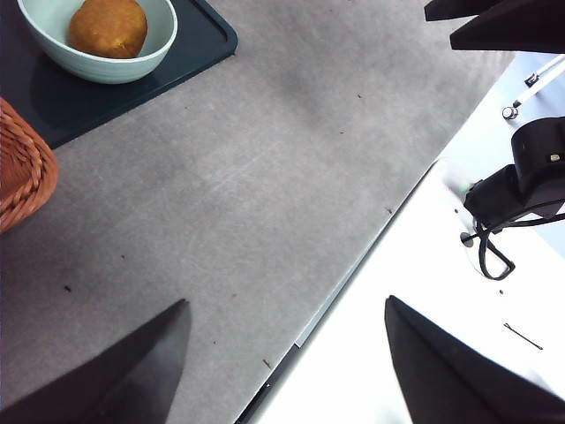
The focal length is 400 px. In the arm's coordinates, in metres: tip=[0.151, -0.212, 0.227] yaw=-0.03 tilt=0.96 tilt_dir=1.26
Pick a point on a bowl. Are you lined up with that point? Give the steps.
Bowl: at (48, 17)
Going straight down, the gripper lands at: (186, 394)
Error right in the picture ≈ -0.162 m
Error up in the picture ≈ 0.286 m
Picture right, in the arm's axes = (cos(yaw), sin(yaw)) = (cos(-0.03), sin(-0.03)) = (1.000, -0.030)
Picture up, in the arm's axes = (-sin(yaw), cos(yaw)) = (0.030, 1.000)
Move = error right * picture right + error up * picture up = -0.162 * (1.000, -0.030) + 0.286 * (0.030, 1.000) = (-0.153, 0.291) m
New position = tip + move = (0.151, -0.212) + (-0.153, 0.291) = (-0.002, 0.079) m
Length of the move = sqrt((-0.153)^2 + 0.291^2) = 0.329 m
Lined up (within 0.02 m)? 0.329 >= 0.02, so no
